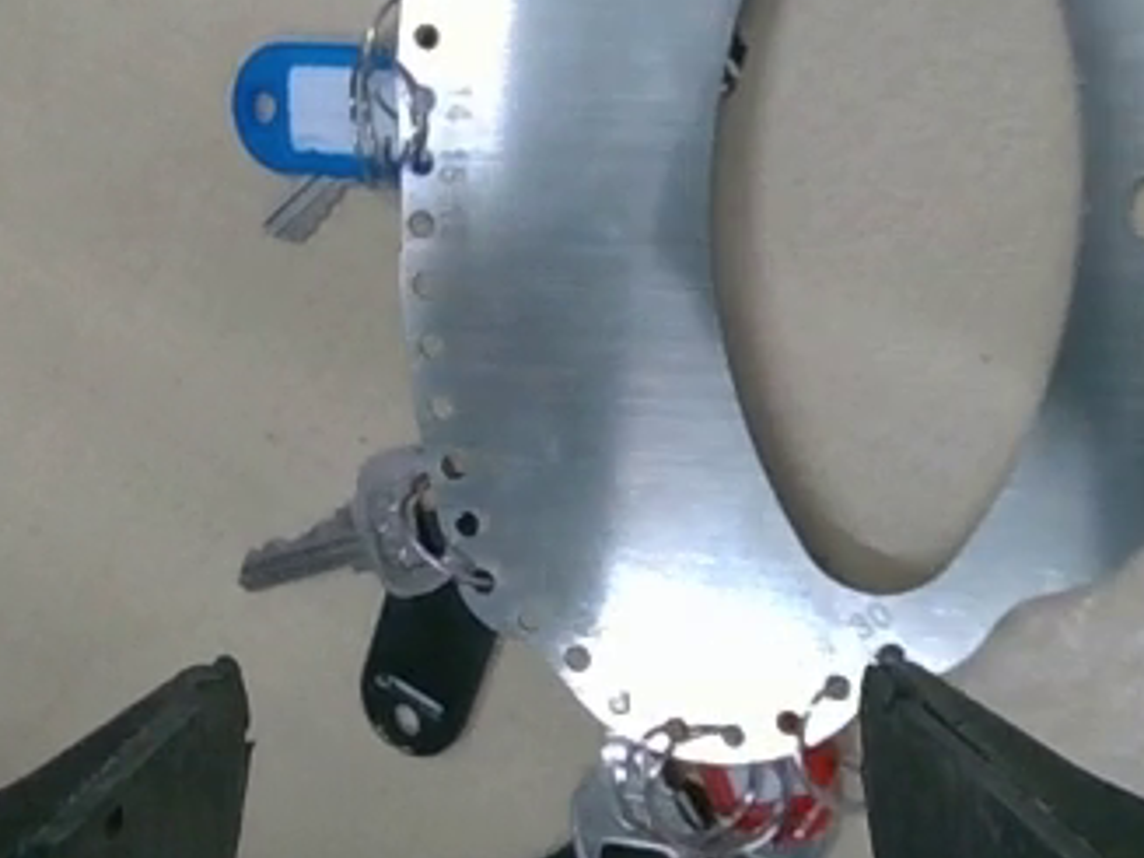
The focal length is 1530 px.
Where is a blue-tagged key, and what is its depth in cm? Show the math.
Location: (292, 82)
Endpoints: (313, 43), (313, 176)
Size in pixels = 176 - 43 = 133 px
Real size ≈ 2.2 cm
Distance from the camera = focal length × real size / size in pixels = 1530 × 2.2 / 133 = 25.3 cm
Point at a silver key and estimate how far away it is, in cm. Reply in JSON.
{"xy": [365, 537], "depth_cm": 27.0}
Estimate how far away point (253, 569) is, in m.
0.28
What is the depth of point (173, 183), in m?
0.28
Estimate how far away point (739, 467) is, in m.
0.23
